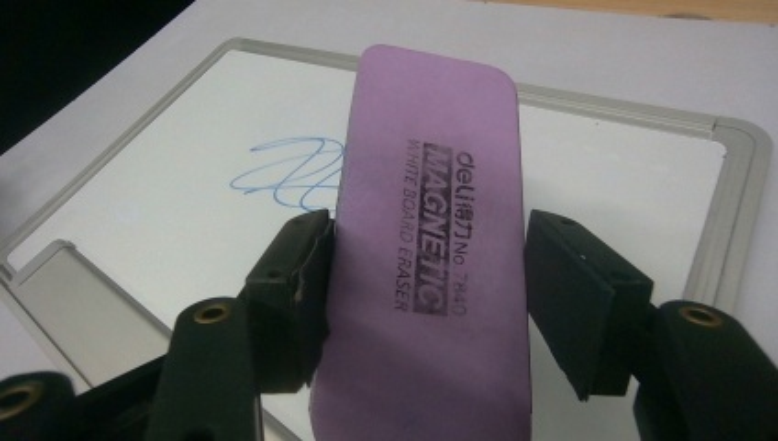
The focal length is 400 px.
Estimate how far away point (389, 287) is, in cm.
8.9
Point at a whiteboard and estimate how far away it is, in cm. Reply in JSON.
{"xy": [222, 166], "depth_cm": 30.7}
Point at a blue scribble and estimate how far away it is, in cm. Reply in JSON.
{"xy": [298, 171], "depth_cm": 28.1}
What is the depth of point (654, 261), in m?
0.19
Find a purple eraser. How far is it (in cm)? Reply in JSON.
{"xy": [422, 375], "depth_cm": 8.3}
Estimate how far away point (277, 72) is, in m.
0.36
